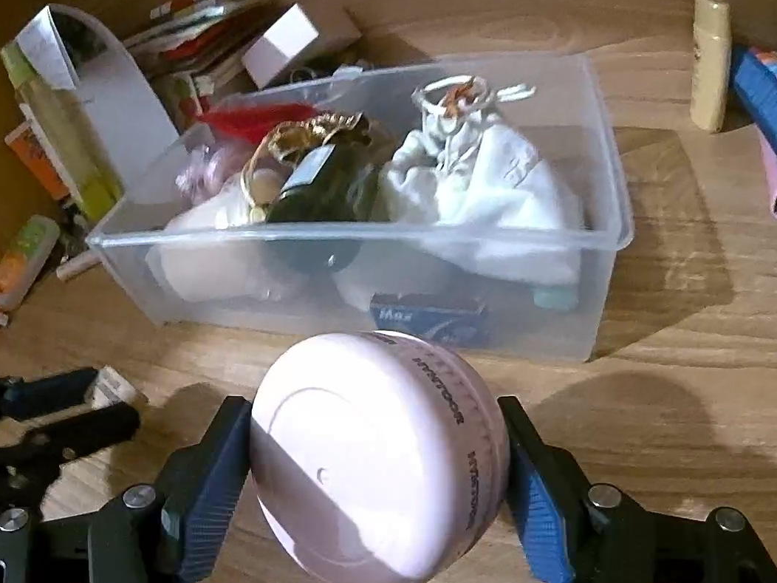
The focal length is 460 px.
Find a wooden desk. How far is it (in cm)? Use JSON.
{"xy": [708, 431], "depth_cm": 13.4}
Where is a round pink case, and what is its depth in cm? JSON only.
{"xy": [376, 468], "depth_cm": 7.8}
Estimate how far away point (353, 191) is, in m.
0.184
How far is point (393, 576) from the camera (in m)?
0.075
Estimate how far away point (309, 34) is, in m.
0.289
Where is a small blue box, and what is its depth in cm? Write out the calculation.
Location: (428, 312)
Opposite edges: (370, 315), (488, 326)
Size in pixels = sqrt((488 - 370)^2 + (326 - 315)^2) = 119 px
Physical size ≈ 5.0 cm
Distance from the camera = focal length * physical size / size in pixels = 460 * 5.0 / 119 = 19.3 cm
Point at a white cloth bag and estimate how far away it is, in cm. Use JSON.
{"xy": [479, 187], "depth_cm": 17.0}
